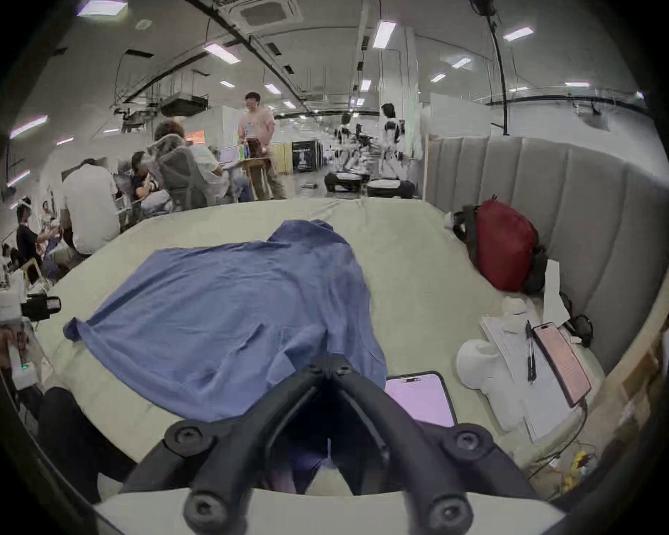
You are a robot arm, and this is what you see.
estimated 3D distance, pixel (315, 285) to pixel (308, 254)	12.2 cm
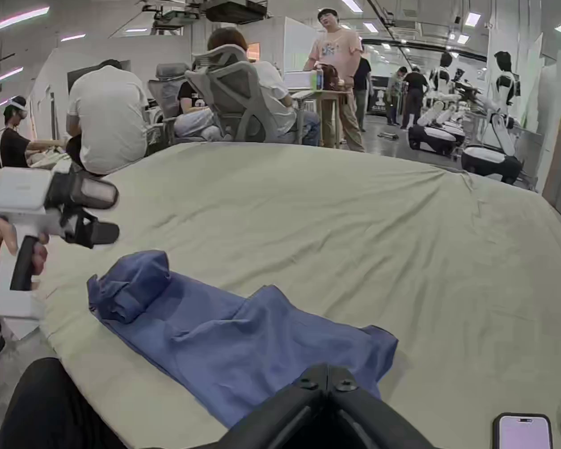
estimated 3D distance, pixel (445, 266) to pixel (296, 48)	723.8 cm
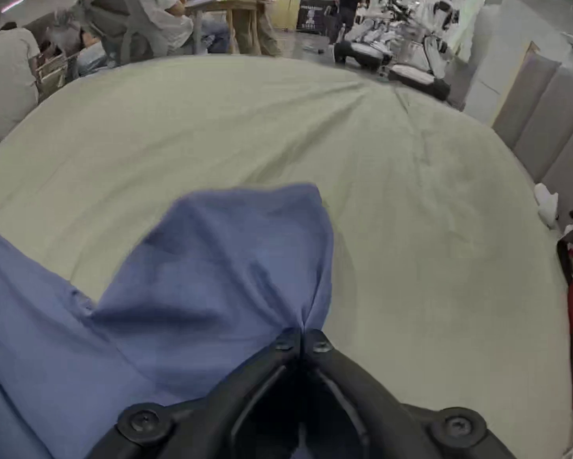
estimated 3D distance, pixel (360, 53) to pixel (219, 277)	350.9 cm
